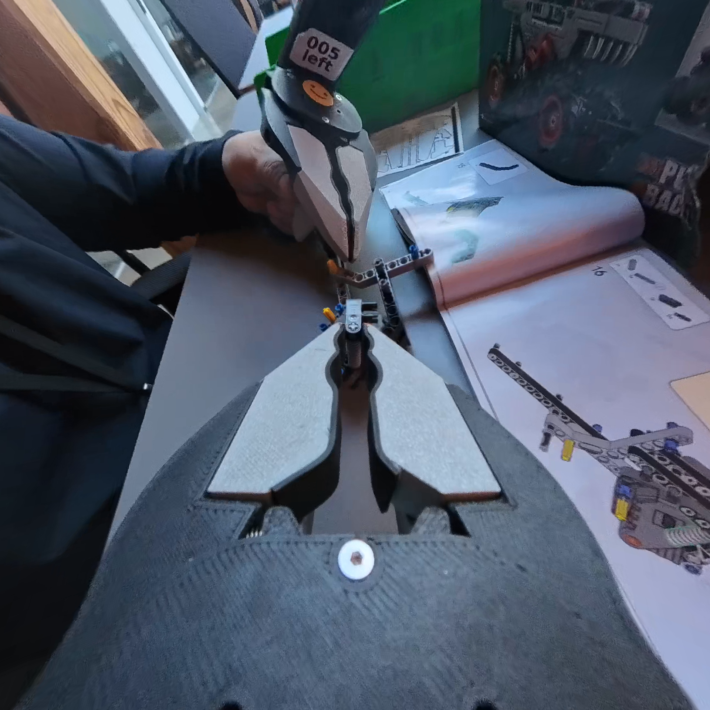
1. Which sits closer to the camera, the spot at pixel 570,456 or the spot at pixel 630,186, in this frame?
the spot at pixel 570,456
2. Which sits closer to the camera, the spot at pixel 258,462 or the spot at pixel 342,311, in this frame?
the spot at pixel 258,462
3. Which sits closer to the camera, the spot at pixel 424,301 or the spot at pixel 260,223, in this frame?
the spot at pixel 424,301
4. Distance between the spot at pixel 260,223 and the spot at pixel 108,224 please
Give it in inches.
roughly 6.9 inches
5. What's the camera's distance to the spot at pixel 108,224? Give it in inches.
roughly 13.9 inches
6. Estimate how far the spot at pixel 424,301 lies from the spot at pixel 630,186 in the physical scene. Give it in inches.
roughly 5.5 inches
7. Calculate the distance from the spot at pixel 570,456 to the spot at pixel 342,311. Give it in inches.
roughly 5.5 inches
